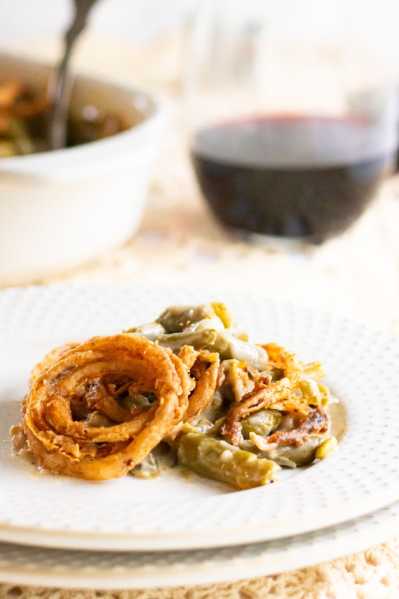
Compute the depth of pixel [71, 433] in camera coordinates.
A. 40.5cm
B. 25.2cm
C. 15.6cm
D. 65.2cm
A
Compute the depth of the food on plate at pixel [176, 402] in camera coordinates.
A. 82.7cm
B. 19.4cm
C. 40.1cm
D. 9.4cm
C
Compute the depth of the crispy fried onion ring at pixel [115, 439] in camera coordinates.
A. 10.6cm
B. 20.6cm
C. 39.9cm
C
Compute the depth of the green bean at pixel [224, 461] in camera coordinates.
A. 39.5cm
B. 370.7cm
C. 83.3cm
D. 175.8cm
A
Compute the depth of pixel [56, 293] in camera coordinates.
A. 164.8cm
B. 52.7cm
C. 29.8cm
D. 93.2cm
B
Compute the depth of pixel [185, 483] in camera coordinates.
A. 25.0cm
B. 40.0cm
B
